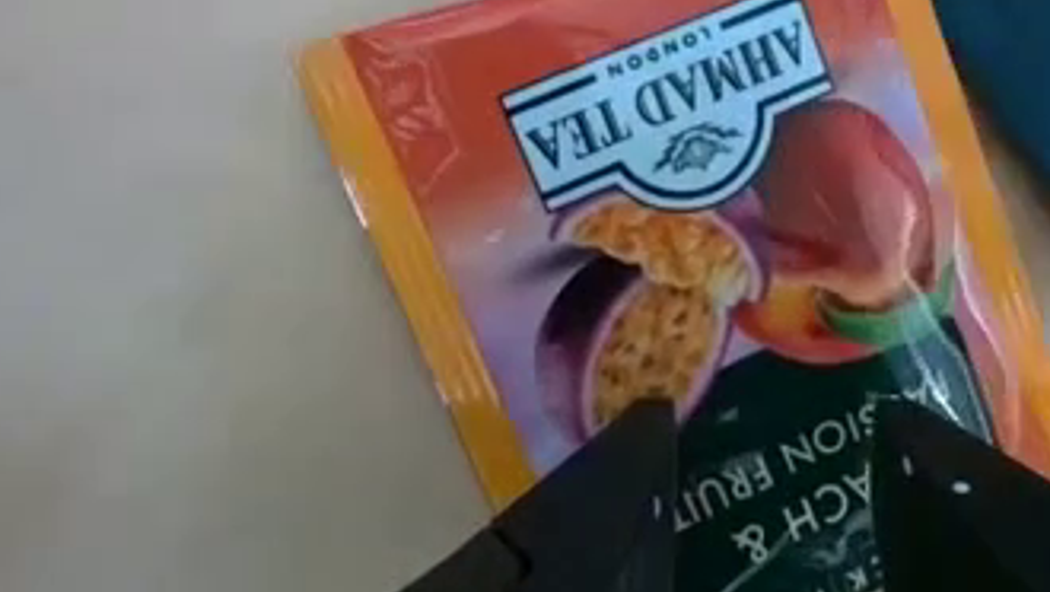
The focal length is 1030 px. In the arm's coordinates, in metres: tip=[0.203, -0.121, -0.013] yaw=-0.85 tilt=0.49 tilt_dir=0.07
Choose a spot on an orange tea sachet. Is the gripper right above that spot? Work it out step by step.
Orange tea sachet: pixel (685, 288)
Where the gripper would land: (740, 445)
Gap right in the image ≈ -0.007 m
Gap up in the image ≈ 0.017 m
Image right, in the arm's axes = (cos(yaw), sin(yaw)) = (cos(-0.85), sin(-0.85)) = (0.660, -0.751)
Image up, in the arm's axes = (-sin(yaw), cos(yaw)) = (0.751, 0.660)
Move = gap right × image right + gap up × image up = -0.007 × (0.660, -0.751) + 0.017 × (0.751, 0.660) = (0.008, 0.016) m
Goal = tip + move = (0.203, -0.121) + (0.008, 0.016) = (0.211, -0.105) m
Length of the move = √(0.008² + 0.016²) = 0.018 m
Lined up (within 0.02 m)? 0.018 < 0.02, so yes
